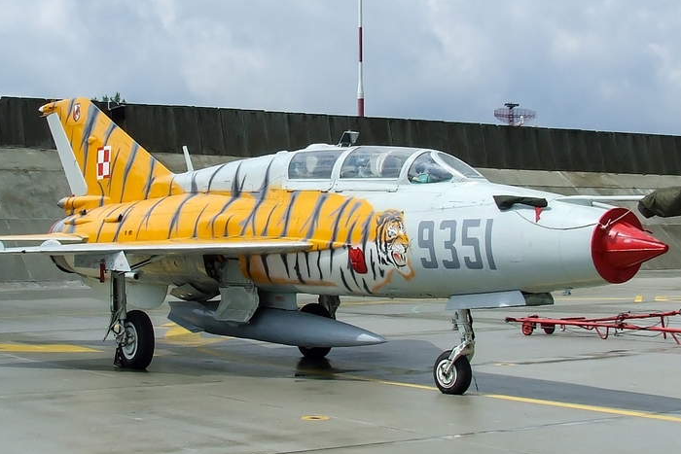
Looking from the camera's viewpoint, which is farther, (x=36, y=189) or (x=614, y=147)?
(x=614, y=147)

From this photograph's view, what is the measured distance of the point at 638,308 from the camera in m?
21.4

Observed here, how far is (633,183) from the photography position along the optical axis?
4672cm

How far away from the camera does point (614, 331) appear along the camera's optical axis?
16.7 m

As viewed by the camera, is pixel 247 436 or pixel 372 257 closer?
pixel 247 436

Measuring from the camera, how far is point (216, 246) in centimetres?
1098

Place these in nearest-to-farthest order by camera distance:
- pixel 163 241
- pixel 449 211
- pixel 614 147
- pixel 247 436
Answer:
pixel 247 436 → pixel 449 211 → pixel 163 241 → pixel 614 147

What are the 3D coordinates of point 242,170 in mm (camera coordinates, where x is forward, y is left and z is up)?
(12588, 1308, 755)

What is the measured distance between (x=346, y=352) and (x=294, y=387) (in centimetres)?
369

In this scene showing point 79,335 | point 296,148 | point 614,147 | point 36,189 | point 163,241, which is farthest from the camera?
point 614,147

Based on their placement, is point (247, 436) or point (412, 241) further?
point (412, 241)

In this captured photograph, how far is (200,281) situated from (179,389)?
286 centimetres

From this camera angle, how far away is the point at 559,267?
8.61 m

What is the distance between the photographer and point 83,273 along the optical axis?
13486 mm

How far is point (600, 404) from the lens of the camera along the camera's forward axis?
9.07 metres

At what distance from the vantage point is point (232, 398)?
9.44 metres

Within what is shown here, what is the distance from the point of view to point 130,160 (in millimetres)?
14681

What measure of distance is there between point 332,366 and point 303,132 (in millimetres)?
27836

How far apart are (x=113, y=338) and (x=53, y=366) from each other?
362 centimetres

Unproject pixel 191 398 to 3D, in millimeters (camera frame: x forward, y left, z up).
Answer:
(9437, 1502, -1722)

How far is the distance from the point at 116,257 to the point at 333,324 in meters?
2.83

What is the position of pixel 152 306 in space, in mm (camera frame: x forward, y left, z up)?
(12636, 2535, -1074)

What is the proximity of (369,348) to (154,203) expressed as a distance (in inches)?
153
